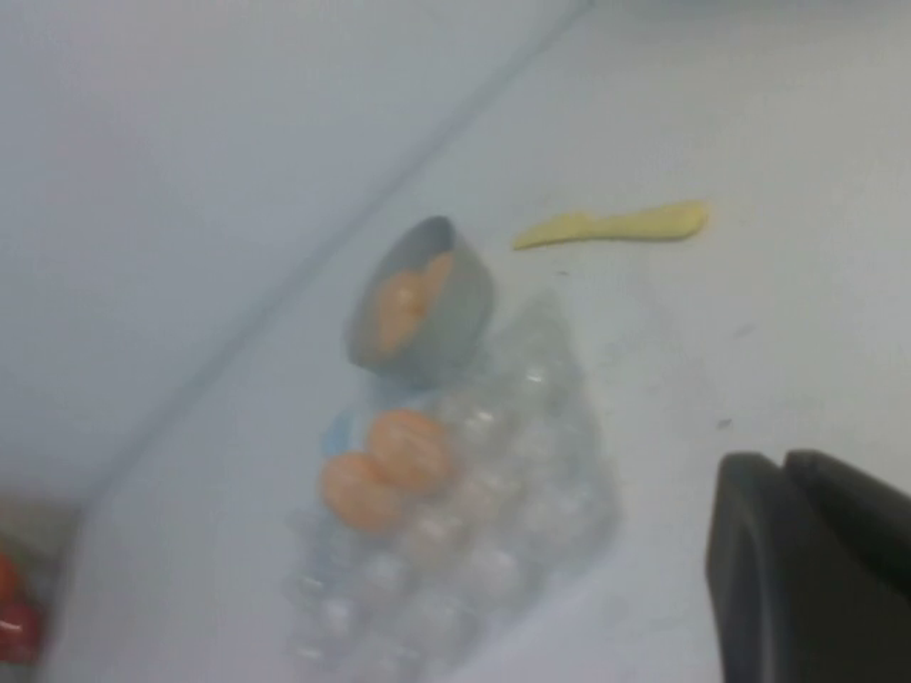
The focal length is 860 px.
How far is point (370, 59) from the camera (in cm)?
77.0
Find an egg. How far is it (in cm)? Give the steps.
Position in the image: (406, 441)
Edges: (398, 408), (419, 492)
Apparent size = sqrt((419 - 398)^2 + (492 - 408)^2) = 87 px
Actual size ≈ 5.0 cm
Depth = focal length * actual size / apparent size = 860 * 5.0 / 87 = 49.4 cm
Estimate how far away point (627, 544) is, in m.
0.354
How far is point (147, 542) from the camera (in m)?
0.832
